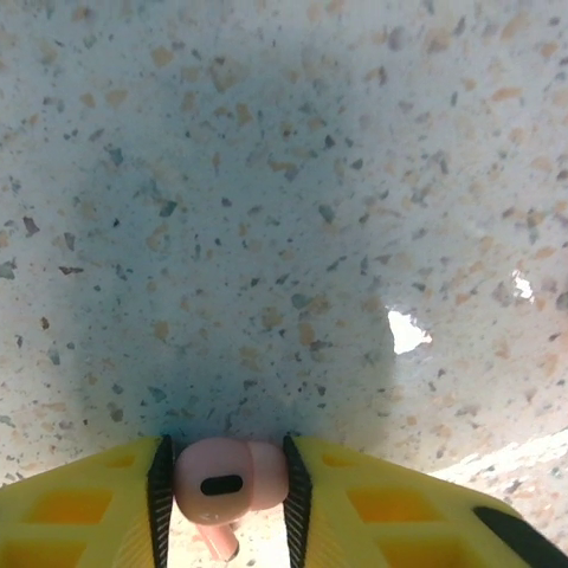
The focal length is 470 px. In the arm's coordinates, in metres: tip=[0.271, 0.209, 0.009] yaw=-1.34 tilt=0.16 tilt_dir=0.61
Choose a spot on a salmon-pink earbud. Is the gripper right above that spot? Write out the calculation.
Salmon-pink earbud: pixel (228, 476)
Spot straight below the gripper: (227, 460)
Gap right in the image ~ 0.001 m
Gap up in the image ~ 0.003 m
Image right, in the arm's axes = (cos(yaw), sin(yaw)) = (cos(-1.34), sin(-1.34)) = (0.229, -0.973)
Image up, in the arm's axes = (-sin(yaw), cos(yaw)) = (0.973, 0.229)
Move = gap right * image right + gap up * image up = 0.001 * (0.229, -0.973) + 0.003 * (0.973, 0.229) = (0.003, 0.000) m
Goal = tip + move = (0.271, 0.209) + (0.003, 0.000) = (0.274, 0.209) m
Length of the move = sqrt(0.003**2 + 0.000**2) = 0.003 m
Lined up (within 0.02 m)? 0.003 < 0.02, so yes
